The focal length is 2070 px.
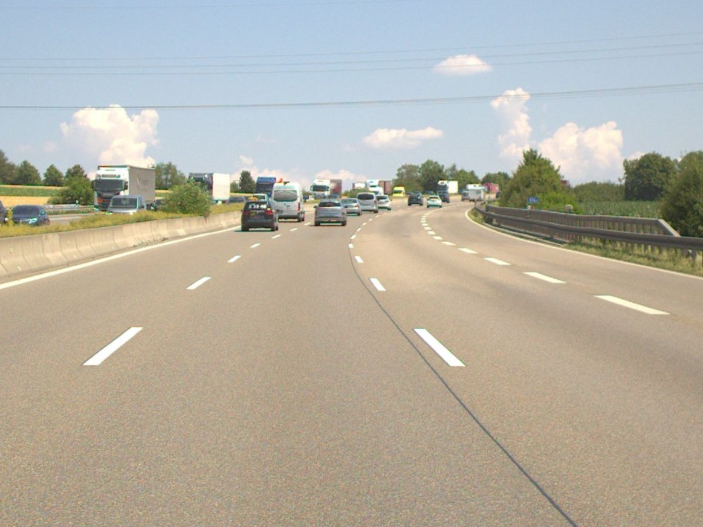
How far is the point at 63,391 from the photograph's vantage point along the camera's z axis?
17188 millimetres

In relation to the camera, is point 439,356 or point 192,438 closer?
point 192,438

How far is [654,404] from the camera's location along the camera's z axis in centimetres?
1662

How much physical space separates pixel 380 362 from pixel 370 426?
5.89m

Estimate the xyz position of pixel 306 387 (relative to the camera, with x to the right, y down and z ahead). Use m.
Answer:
(-0.39, 1.05, 17.70)

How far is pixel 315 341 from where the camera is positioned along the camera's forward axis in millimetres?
23721

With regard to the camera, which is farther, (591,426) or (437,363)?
(437,363)

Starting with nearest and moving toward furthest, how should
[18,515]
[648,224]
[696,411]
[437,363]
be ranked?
[18,515] < [696,411] < [437,363] < [648,224]

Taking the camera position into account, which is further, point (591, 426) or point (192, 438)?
point (591, 426)

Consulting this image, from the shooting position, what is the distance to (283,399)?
16.7 metres

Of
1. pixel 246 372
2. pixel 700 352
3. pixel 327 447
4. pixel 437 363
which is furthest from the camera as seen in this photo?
pixel 700 352

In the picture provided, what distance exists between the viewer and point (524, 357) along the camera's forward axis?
21.6m

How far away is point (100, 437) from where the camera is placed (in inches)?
546

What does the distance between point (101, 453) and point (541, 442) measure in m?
3.01

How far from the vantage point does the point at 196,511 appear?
415 inches

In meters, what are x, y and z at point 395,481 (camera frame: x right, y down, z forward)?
(0.25, 1.22, 11.72)

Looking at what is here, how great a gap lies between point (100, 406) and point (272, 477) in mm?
4348

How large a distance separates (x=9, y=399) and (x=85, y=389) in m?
0.98

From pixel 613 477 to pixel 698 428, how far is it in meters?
2.88

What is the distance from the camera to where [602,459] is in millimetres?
12919

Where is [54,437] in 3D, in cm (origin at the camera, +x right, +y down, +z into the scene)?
(-197, 115, 1372)

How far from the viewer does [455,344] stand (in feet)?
76.8

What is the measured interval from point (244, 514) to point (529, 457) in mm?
3013
